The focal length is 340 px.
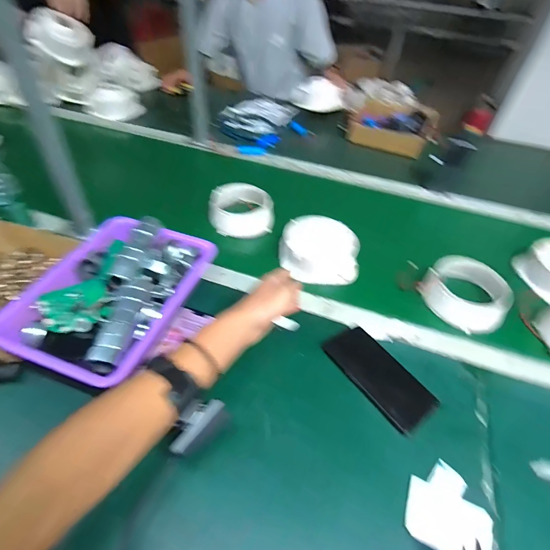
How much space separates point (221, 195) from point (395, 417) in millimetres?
529

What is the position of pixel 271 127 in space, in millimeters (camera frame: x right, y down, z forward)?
(-11, -429, 980)

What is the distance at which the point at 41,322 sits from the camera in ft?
1.50

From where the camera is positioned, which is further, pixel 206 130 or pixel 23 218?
pixel 206 130

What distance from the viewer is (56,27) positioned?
85.0 centimetres

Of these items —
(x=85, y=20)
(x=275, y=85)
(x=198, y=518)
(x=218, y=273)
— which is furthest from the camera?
(x=275, y=85)

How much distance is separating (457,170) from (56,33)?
212.6cm

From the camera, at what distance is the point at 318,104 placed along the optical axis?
1047mm

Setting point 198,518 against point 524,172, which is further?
point 524,172

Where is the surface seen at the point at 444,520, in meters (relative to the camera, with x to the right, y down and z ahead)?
(0.185, 0.269, 0.369)

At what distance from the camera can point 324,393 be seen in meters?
0.46

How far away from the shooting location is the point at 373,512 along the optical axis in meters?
0.38

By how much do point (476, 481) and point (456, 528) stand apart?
0.206ft

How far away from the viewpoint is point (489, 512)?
1.237 ft

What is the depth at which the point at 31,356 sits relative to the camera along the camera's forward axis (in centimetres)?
40.2

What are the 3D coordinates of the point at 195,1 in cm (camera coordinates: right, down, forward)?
(-16.9, -57.9, 71.4)

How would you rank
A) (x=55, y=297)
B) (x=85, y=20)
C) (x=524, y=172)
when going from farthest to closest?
(x=524, y=172), (x=85, y=20), (x=55, y=297)

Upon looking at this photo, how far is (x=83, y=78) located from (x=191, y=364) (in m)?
1.09

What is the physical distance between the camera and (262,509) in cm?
38.9

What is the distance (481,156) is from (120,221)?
2123mm

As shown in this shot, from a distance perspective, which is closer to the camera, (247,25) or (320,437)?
(320,437)

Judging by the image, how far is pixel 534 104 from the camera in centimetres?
195.0

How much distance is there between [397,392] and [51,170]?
25.58 inches
